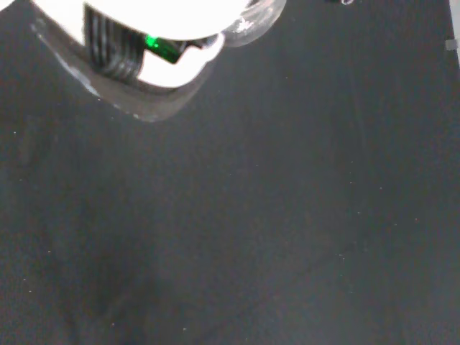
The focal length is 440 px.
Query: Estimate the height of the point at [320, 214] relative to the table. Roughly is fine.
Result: 0.00m.
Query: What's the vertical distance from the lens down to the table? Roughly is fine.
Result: 0.34m.
